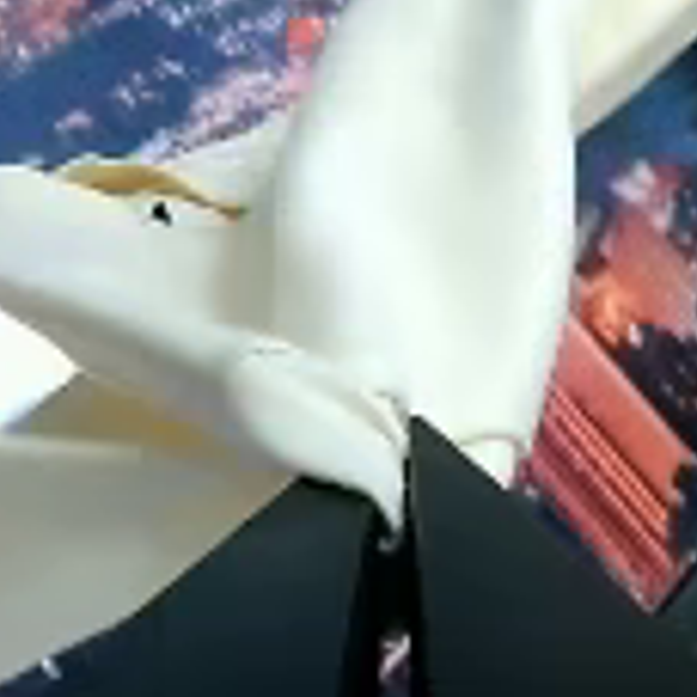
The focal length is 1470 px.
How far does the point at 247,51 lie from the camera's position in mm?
720

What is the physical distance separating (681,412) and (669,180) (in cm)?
14.8

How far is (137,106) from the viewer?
0.679m

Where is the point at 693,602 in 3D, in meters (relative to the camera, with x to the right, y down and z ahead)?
(0.179, 0.132, 0.769)

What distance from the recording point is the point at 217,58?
2.328 ft

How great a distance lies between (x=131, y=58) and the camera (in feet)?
2.249

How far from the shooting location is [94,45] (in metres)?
0.679

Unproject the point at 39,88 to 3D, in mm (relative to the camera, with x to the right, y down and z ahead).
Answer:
(-139, -117, 659)

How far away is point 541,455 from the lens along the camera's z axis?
754 mm

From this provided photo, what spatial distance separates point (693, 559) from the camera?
0.781 metres

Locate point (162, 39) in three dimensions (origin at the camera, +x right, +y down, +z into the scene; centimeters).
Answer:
(-8.9, -14.8, 69.8)

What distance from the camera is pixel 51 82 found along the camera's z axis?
2.171ft

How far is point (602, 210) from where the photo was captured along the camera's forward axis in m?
0.835

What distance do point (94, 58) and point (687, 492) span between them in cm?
38.7
